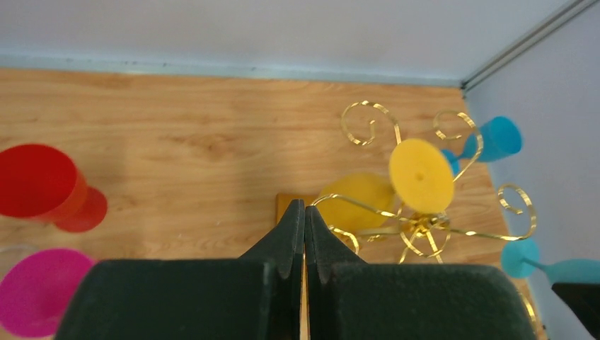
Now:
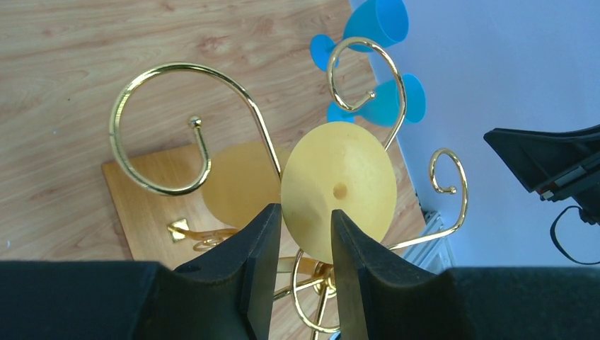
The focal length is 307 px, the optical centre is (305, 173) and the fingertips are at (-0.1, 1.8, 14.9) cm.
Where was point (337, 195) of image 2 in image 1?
[417, 178]
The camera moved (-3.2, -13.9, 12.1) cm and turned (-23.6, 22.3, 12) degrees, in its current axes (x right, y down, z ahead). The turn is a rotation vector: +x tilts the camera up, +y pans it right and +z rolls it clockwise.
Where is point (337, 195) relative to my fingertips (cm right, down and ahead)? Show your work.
Same point in image 1: (417, 178)
Lens distortion: small
Without the rotation = (417, 178) rotated by (23.6, -22.3, -12) degrees = (281, 36)
Disparity in y = 36 - 195 = -159 px
Pixels from centre = 36 - 173 = -137 px
Depth = (focal length * move down - pixels from centre * move ahead) / disparity = (307 * (-13.9) - (-137) * 12.1) / (-159) = (-4267.3 - (-1657.7)) / (-159) = -2609.6 / (-159) = 16.4 cm
Right of the camera = (x - centre x) * depth / focal length = (337 - 305) * 16.4 / 307 = 1.7 cm
Down from the camera = (y - centre y) * depth / focal length = (195 - 173) * 16.4 / 307 = 1.2 cm
From the fingertips = (right, down, depth) - fingertips = (1.7, 1.2, 16.4) - (-0.1, 1.8, 14.9) = (1.8, -0.6, 1.5) cm
Is that point where the fingertips would close? maybe
